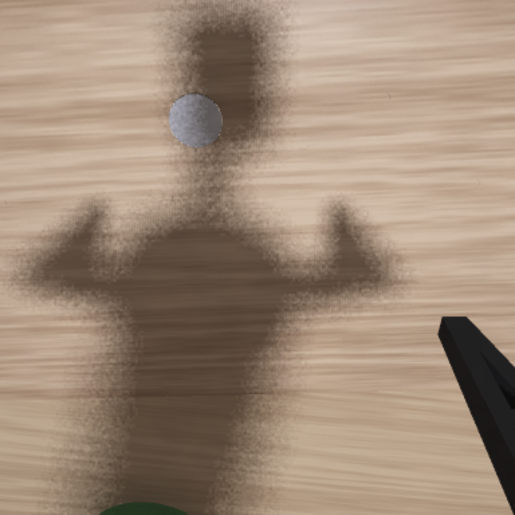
Operator: Can you confirm the jaws are lined up with the coin at (x=195, y=120) to within 4 centimetres?
(A) Yes
(B) No
Robot: (A) Yes
Operator: Point (x=160, y=42) is on the left or the right of the end effector?
(A) right
(B) left
Robot: (B) left
Operator: Give the along-axis distance from the fingertip plane to the coin at (x=195, y=120).
(A) 8 centimetres
(B) 23 centimetres
(C) 39 centimetres
(D) 14 centimetres
Robot: (D) 14 centimetres
Operator: Is 30 centimetres more than the distance from the fingertips to point (x=325, y=341)?
(A) Yes
(B) No
Robot: (A) Yes
Operator: Moving forward 8 centimetres along where it's aimed, does the hand stay short of point (x=160, y=42)?
(A) No
(B) Yes
Robot: (B) Yes
